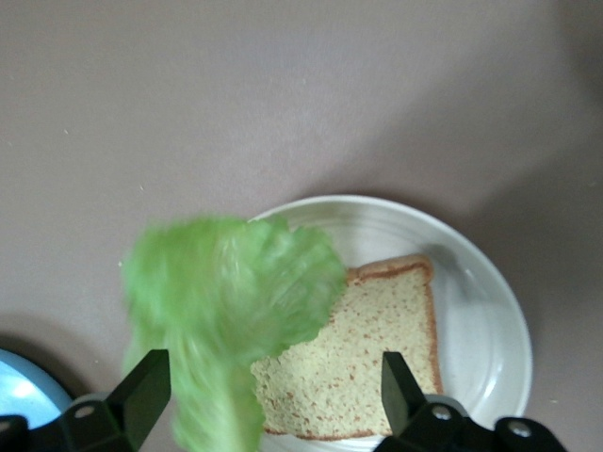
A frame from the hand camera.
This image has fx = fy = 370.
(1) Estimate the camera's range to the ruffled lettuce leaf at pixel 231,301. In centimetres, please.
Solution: The ruffled lettuce leaf at pixel 231,301 sits about 16.6 cm away.
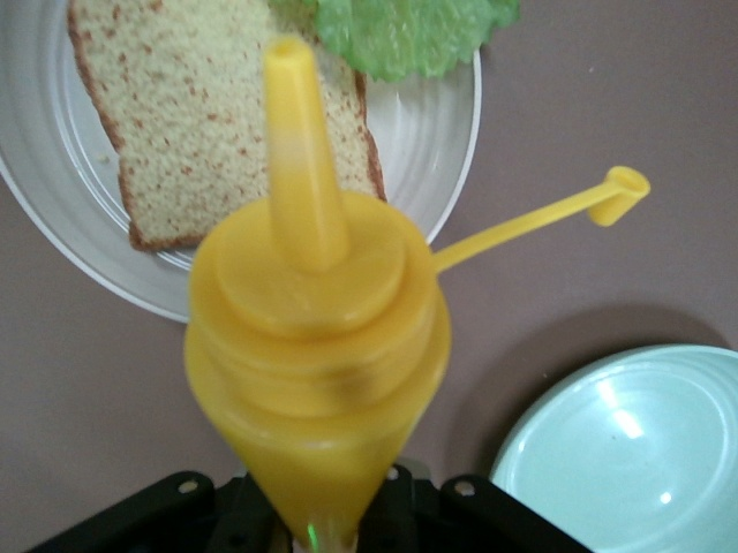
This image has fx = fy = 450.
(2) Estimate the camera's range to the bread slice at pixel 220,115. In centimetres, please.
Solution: The bread slice at pixel 220,115 sits about 18.1 cm away.
